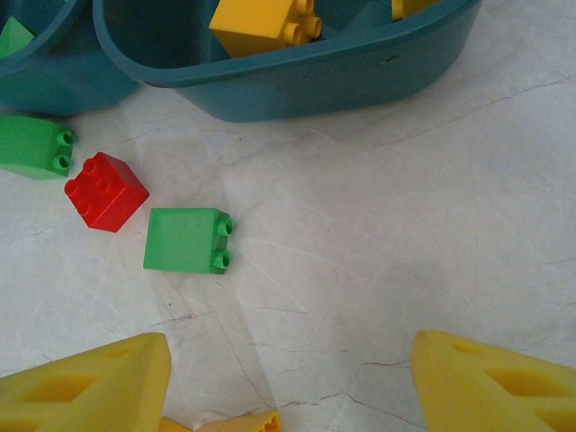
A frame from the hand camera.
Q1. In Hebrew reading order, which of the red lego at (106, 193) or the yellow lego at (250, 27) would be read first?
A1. the yellow lego

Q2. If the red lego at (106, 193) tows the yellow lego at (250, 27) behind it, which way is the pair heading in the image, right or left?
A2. left

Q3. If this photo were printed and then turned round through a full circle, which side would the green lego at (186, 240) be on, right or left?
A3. left

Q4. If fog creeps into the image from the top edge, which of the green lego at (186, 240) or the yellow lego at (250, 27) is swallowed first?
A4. the yellow lego

